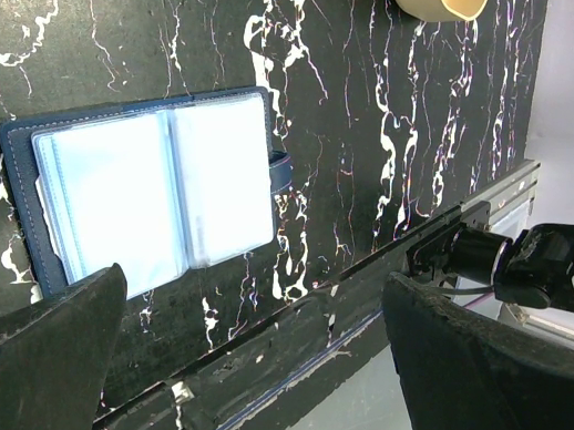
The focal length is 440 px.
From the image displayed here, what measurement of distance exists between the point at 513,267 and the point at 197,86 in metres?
0.401

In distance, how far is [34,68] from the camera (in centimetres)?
18.3

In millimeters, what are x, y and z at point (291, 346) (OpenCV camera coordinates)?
(4, 112, 372)

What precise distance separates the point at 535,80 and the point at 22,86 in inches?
28.29

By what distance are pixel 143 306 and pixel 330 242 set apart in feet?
0.577

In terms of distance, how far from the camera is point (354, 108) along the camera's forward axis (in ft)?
1.165

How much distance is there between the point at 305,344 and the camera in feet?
1.264

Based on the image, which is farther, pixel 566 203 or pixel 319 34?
pixel 566 203

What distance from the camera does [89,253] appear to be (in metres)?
0.209

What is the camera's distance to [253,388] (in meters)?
0.348

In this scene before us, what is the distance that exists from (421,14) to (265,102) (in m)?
0.166

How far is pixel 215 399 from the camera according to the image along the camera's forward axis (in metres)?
0.319

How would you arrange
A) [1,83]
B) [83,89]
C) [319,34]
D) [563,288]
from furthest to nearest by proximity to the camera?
[563,288]
[319,34]
[83,89]
[1,83]

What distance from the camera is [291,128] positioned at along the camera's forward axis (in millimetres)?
308

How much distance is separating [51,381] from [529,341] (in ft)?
0.329

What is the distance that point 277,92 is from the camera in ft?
0.954

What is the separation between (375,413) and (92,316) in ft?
1.600

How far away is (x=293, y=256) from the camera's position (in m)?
0.343

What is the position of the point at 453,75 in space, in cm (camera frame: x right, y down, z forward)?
(17.3, -14.5, 46.4)

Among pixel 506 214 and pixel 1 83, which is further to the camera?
pixel 506 214

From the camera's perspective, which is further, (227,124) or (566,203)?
(566,203)

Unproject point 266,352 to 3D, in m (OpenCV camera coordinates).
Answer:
(-0.017, 0.112, 0.350)

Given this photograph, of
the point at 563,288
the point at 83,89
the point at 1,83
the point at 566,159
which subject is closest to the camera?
the point at 1,83
